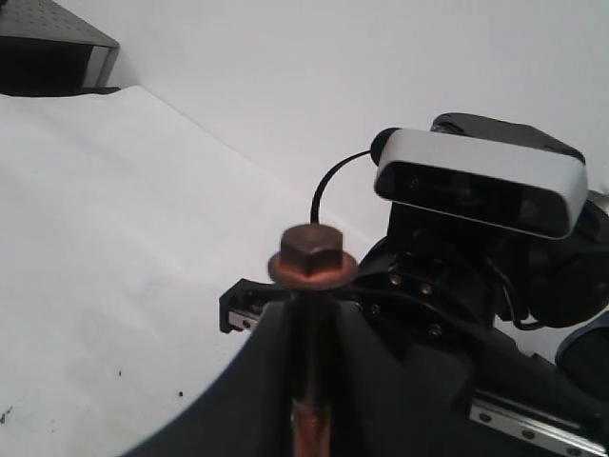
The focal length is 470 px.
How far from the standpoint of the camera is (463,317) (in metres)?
0.166

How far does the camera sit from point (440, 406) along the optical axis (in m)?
0.072

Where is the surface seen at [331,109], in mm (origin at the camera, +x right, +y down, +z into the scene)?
(41, -154, 728)

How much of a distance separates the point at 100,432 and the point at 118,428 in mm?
11

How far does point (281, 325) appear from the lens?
0.100 meters

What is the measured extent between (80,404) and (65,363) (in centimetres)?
3.2

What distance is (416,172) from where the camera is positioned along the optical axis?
173mm

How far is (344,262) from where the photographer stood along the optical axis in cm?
10.4

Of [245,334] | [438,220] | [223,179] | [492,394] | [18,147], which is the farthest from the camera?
[223,179]

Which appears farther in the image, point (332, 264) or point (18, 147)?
point (18, 147)

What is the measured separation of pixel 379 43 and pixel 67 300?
536 millimetres

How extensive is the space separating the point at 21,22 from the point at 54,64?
65mm

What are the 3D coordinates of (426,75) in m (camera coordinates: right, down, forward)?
(0.175, -0.191, 0.680)

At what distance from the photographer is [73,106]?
621 mm

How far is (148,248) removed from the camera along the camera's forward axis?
44.7 cm

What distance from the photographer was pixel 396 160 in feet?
0.568

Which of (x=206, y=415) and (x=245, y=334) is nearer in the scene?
(x=206, y=415)

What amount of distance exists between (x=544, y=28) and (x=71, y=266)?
2.070 ft

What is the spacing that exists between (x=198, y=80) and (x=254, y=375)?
2.458 ft

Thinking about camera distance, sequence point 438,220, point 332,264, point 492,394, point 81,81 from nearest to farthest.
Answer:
point 332,264 → point 492,394 → point 438,220 → point 81,81

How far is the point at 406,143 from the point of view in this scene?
0.175 m

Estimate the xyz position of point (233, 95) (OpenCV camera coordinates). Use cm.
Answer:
(-11.6, -18.3, 76.4)

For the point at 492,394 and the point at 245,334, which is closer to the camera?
the point at 492,394
